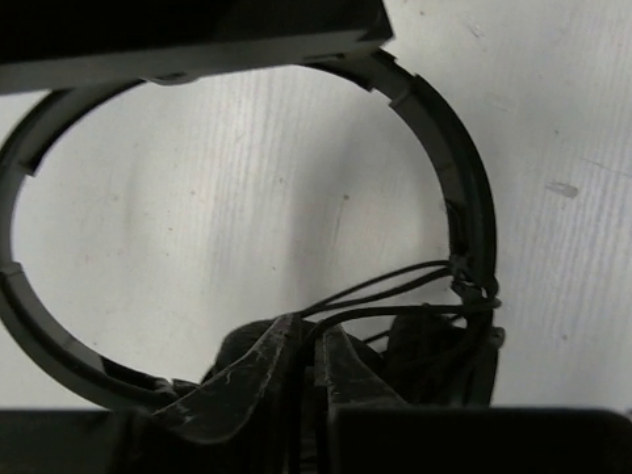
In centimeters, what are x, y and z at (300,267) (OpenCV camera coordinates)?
(-0.8, 1.6, 26.5)

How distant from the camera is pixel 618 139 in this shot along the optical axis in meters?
0.223

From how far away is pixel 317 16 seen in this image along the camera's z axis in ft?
0.276

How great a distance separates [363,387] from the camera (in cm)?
9.0

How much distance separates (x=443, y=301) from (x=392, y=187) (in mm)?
60

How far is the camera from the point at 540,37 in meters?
0.230

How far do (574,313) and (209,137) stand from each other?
19.9 centimetres

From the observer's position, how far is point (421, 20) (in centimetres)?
24.3

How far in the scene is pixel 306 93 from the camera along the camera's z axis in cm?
26.0

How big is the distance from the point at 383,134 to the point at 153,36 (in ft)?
0.624

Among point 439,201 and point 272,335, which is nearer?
point 272,335

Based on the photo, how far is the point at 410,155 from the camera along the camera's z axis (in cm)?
24.7

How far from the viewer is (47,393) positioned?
12.30 inches

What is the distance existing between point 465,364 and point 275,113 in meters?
0.156

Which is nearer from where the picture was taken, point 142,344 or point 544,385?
point 544,385

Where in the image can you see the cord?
(376,296)

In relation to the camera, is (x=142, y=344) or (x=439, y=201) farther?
(x=142, y=344)

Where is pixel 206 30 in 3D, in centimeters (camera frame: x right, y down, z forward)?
(-1.5, -2.8, 7.3)
